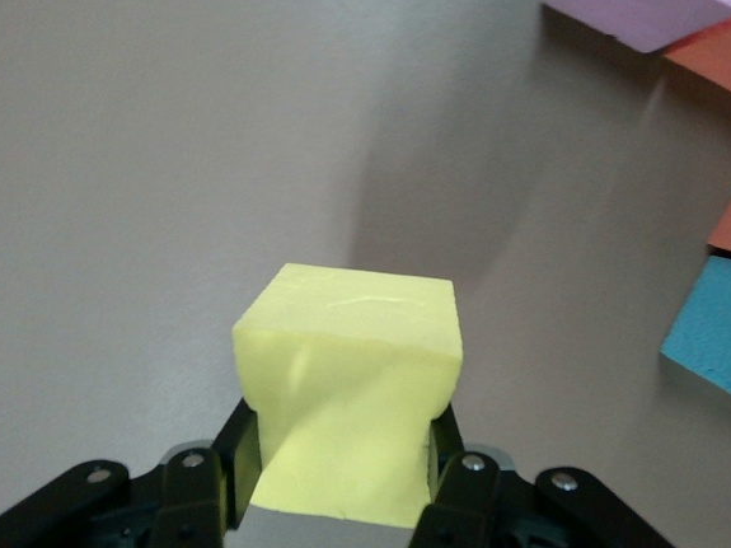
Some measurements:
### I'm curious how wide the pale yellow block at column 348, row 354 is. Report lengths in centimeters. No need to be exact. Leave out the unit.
6

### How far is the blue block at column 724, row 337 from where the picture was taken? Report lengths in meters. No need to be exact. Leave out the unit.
0.23

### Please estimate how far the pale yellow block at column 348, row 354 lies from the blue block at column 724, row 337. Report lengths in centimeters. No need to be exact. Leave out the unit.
20

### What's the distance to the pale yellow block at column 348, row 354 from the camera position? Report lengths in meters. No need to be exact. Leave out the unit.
0.13

